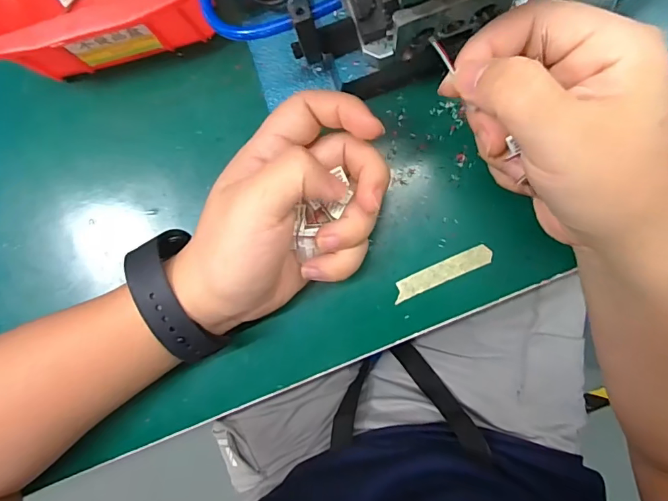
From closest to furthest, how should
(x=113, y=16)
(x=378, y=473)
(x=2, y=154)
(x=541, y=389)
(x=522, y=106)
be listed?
(x=522, y=106), (x=113, y=16), (x=2, y=154), (x=378, y=473), (x=541, y=389)

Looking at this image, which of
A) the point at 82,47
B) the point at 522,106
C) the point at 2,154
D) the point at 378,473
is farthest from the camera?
the point at 378,473

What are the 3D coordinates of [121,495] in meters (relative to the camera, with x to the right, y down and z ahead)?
(-0.504, 0.582, 1.060)

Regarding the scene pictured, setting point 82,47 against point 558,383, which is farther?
point 558,383

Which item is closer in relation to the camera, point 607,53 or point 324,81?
point 607,53

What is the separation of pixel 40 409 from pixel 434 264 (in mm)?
234

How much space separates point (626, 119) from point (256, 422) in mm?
436

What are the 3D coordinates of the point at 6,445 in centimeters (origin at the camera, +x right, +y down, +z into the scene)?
(-17.3, 10.3, 23.5)

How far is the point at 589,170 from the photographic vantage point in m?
0.176

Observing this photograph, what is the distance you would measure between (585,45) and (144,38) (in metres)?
0.240

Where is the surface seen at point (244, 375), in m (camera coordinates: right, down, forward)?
(-0.058, 0.081, 0.292)

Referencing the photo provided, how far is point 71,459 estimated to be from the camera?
28.8 centimetres

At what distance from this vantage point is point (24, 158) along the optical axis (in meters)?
0.304

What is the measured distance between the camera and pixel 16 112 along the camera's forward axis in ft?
0.990

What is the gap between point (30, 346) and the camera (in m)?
0.242

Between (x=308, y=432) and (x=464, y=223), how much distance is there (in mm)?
316

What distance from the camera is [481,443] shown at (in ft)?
1.396

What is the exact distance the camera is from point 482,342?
468 mm

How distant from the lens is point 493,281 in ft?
0.909

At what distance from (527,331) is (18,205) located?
1.455 feet

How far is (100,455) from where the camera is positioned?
298 millimetres

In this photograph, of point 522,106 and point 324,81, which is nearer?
point 522,106

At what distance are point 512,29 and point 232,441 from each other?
457mm
